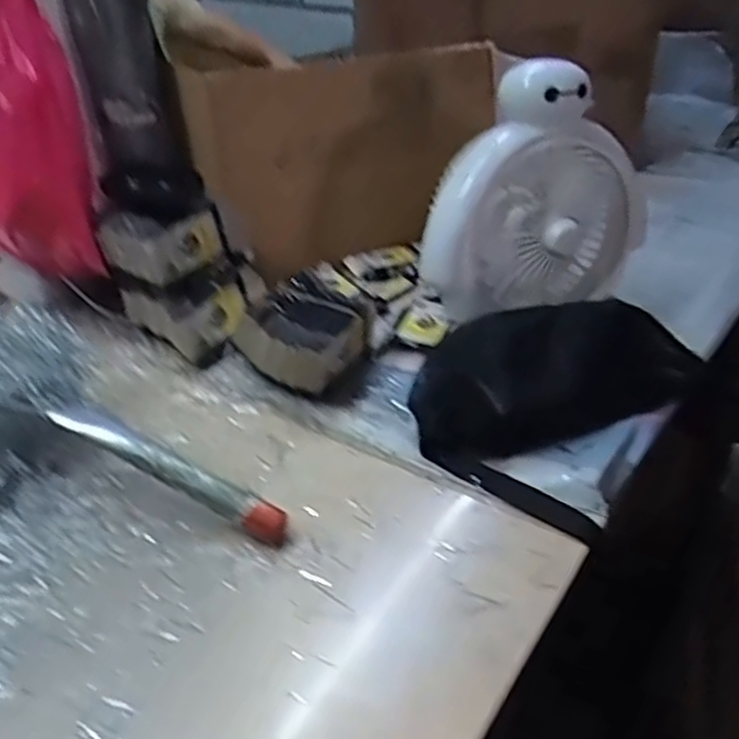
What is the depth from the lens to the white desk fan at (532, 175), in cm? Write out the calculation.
Edges: (532, 58), (532, 307)
Real size across the view ≈ 25.1 cm
Size in pixels = 307 - 58 = 249 px
Focal length ≈ 740 px
Depth = focal length × real size / size in pixels = 740 × 25.1 / 249 = 74.6 cm
